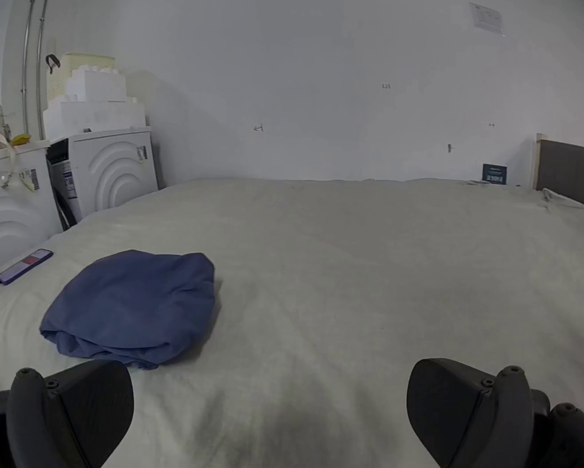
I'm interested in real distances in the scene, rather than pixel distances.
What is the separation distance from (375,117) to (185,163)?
42.14 inches

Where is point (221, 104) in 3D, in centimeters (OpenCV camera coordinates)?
(-36.1, -69.2, 119.0)

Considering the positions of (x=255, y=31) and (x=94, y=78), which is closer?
(x=94, y=78)

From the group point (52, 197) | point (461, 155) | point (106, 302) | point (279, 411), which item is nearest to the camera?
point (279, 411)

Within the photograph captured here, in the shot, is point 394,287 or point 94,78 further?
point 94,78

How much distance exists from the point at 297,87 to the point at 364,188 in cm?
62.5

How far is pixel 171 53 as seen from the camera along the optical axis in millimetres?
1096

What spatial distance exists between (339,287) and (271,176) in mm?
1038

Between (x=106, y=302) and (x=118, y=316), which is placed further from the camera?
(x=106, y=302)

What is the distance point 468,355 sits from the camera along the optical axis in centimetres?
21.3

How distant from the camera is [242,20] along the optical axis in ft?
3.253

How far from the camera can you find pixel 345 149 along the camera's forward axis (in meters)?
1.191

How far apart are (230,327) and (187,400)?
0.343ft

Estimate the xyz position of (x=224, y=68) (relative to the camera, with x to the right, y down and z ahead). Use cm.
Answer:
(-34.0, -87.7, 111.1)

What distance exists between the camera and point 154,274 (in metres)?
0.290

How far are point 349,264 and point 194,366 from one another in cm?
27.9

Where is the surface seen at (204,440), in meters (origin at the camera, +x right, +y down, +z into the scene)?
(-0.067, 0.168, 0.150)

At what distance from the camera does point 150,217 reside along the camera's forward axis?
656 millimetres

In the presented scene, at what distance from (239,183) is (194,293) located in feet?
2.935

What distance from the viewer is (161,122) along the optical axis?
1.266m

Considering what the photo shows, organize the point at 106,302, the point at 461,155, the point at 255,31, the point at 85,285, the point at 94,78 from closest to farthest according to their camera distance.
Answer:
1. the point at 106,302
2. the point at 85,285
3. the point at 94,78
4. the point at 255,31
5. the point at 461,155

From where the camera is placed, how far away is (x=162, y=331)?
0.197 m

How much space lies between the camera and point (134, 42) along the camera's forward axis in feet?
3.518
